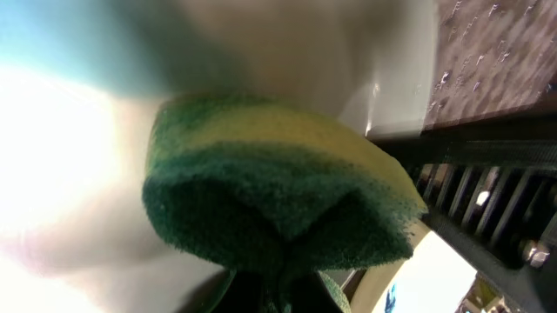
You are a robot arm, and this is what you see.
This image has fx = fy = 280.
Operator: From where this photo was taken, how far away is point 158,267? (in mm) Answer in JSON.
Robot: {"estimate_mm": 97}
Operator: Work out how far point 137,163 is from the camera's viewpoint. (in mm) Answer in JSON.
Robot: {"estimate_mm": 74}
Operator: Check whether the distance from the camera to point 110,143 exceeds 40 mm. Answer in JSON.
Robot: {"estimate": true}
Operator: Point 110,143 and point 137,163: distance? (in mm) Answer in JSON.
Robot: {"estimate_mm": 9}
